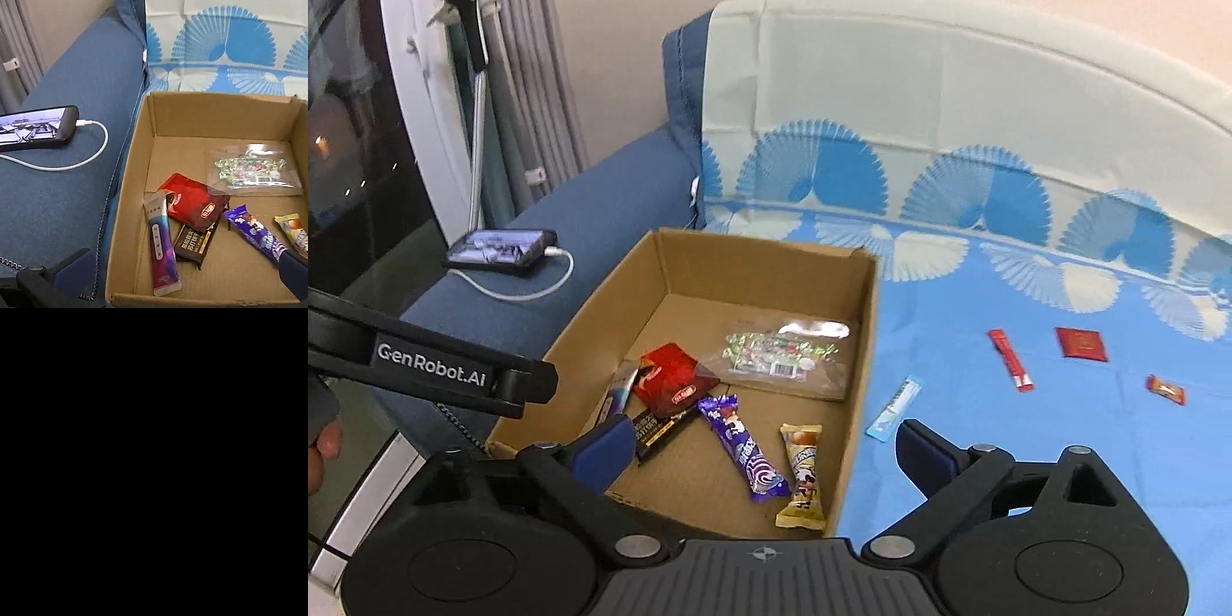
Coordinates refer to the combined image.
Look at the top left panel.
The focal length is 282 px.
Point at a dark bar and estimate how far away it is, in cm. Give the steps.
Position in the image: (197, 242)
Edges: (180, 231), (210, 243)
Apparent size = √((210 - 180)² + (243 - 231)²) = 32 px
True size ≈ 4.6 cm
Depth = focal length · true size / apparent size = 282 · 4.6 / 32 = 40.5 cm
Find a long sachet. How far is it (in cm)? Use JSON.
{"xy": [161, 244], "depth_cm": 37.5}
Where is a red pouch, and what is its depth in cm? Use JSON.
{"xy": [193, 201], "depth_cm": 42.2}
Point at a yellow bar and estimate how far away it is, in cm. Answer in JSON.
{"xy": [301, 241], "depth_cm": 36.3}
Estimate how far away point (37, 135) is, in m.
0.34
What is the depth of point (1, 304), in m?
0.06
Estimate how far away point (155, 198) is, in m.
0.43
